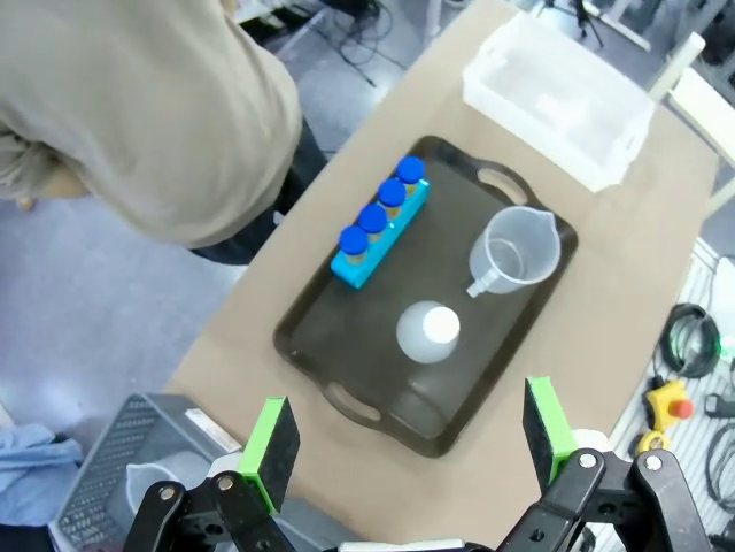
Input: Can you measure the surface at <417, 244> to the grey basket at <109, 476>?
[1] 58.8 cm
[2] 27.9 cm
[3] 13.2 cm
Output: [1] 58.8 cm
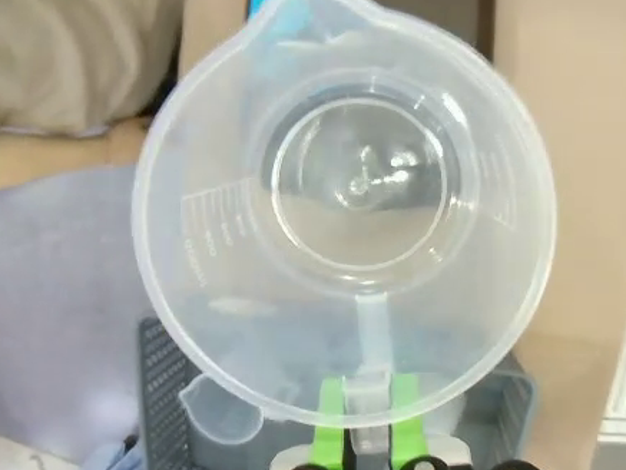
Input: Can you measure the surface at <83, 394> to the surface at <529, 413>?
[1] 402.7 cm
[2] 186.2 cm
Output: [2] 186.2 cm
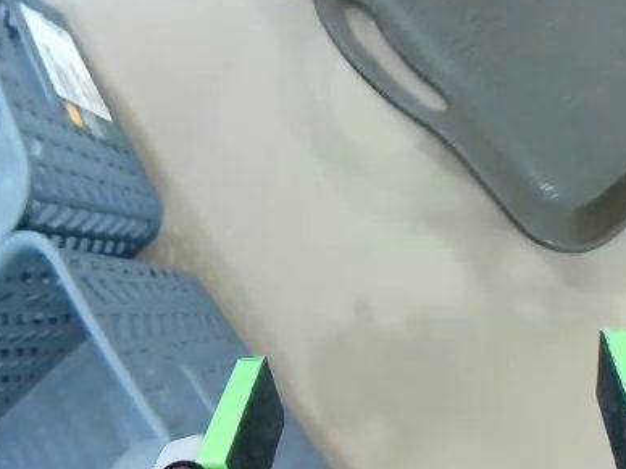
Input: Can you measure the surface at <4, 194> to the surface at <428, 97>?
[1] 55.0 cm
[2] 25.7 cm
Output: [2] 25.7 cm
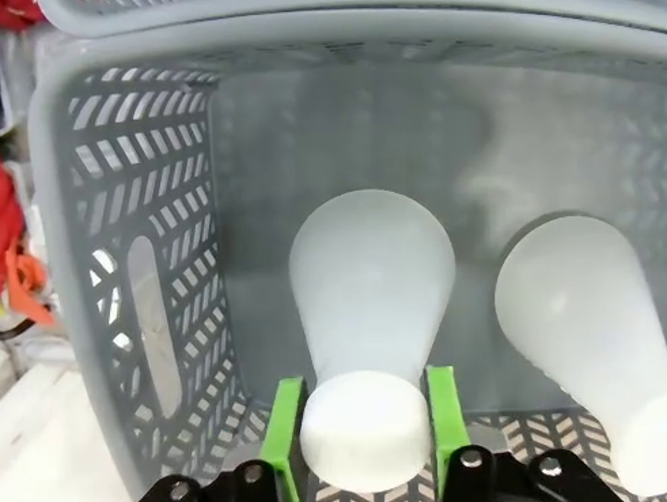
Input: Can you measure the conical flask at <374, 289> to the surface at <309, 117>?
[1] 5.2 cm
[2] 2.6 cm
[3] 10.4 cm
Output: [3] 10.4 cm
